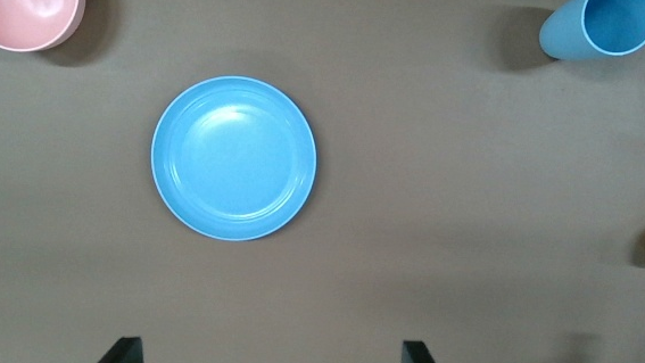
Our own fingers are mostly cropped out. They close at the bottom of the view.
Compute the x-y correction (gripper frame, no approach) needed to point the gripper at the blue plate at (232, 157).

left 75 millimetres / up 56 millimetres

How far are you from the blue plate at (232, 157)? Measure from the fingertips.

roughly 402 millimetres

